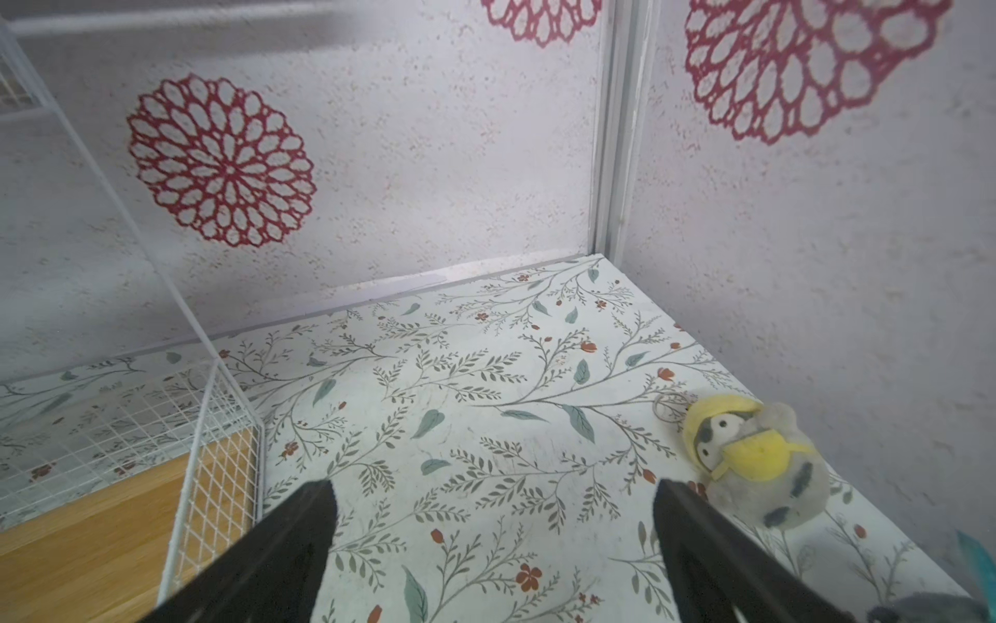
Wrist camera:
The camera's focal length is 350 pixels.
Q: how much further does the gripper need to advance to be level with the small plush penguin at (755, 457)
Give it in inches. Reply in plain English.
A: Along the gripper's pointing direction, the small plush penguin at (755, 457) lies ahead of the fingertips by 3.3 in.
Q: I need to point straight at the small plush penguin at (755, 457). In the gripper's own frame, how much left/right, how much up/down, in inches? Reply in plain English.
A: The sideways and vertical offset from the gripper's axis to the small plush penguin at (755, 457) is 6.0 in right and 3.0 in down.
